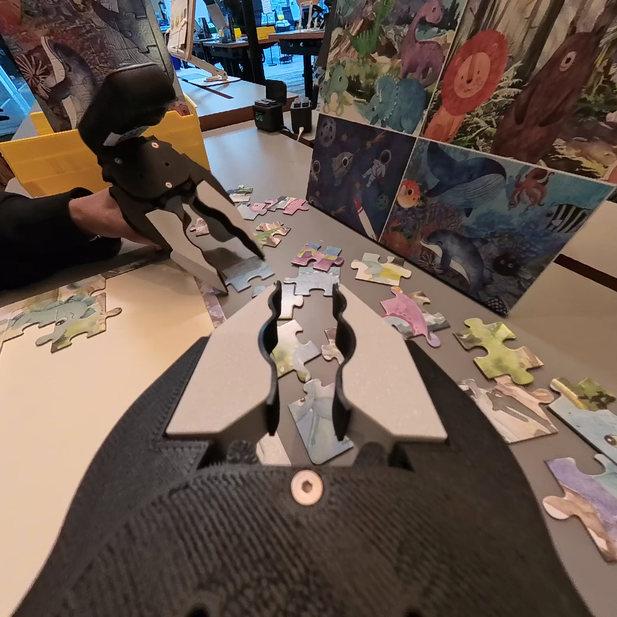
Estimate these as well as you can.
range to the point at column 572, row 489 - 15.0 cm
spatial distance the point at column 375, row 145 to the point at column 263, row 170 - 27.7 cm
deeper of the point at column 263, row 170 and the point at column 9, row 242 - the point at column 263, row 170
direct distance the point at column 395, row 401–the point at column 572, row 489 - 17.1 cm
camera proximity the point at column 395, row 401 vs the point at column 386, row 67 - the point at column 395, row 401
